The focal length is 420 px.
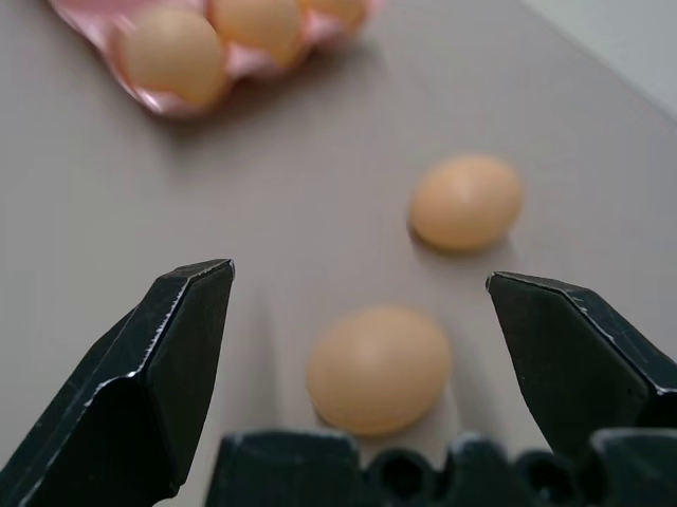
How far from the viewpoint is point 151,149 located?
0.621 ft

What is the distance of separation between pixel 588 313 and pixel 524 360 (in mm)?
22

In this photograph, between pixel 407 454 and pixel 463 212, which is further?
pixel 463 212

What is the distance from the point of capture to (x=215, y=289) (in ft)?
0.286

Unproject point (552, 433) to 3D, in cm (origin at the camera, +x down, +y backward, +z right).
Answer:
(3.4, -7.6, 4.0)

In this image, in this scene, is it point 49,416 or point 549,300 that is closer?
point 49,416

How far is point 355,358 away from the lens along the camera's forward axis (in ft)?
0.408

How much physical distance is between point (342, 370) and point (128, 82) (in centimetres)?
14.6

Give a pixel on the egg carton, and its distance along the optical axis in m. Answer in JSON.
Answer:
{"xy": [159, 95], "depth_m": 0.172}

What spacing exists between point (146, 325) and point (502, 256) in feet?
0.501

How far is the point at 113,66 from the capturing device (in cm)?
17.1

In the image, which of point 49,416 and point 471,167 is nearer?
point 49,416

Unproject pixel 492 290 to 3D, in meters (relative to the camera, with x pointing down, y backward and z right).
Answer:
(0.009, -0.101, 0.038)

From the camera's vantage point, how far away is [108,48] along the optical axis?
172 mm

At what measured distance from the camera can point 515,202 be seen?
167 millimetres

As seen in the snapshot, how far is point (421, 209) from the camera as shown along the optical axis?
0.168m

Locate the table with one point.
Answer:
[264,210]

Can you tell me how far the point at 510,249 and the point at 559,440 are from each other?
11.7 cm

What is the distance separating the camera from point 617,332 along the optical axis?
0.212 feet
